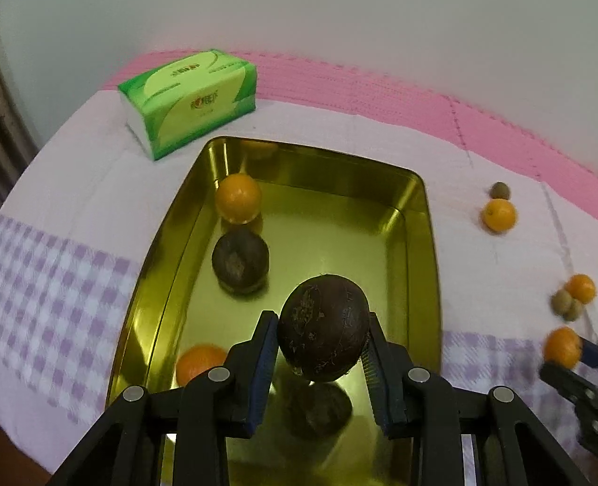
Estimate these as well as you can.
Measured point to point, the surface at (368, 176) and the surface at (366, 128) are 121 millimetres apart.
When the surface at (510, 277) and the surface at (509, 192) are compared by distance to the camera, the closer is the surface at (510, 277).
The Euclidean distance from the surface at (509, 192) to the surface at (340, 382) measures 278 millimetres.
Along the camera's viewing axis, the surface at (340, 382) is 174 millimetres out.
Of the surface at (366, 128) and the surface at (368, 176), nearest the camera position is the surface at (368, 176).
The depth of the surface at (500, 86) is 347 millimetres.
